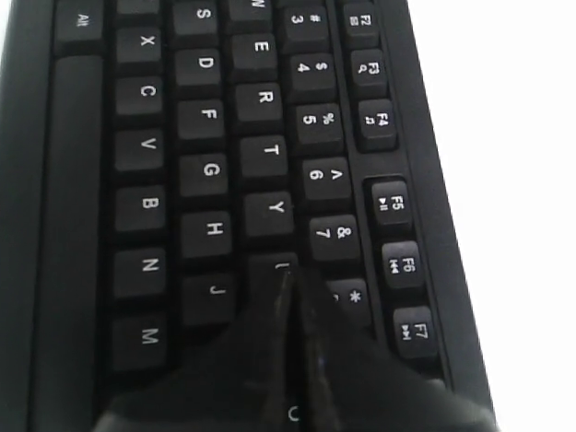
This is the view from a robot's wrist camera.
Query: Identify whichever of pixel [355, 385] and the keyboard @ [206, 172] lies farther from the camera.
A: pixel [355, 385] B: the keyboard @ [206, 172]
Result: B
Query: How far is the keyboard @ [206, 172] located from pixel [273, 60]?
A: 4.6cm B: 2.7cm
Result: A
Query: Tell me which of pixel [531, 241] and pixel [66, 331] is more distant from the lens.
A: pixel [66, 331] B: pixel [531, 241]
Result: B
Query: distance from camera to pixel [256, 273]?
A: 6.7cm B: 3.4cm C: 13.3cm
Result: C
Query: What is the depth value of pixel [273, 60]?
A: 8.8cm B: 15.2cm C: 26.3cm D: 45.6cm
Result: B
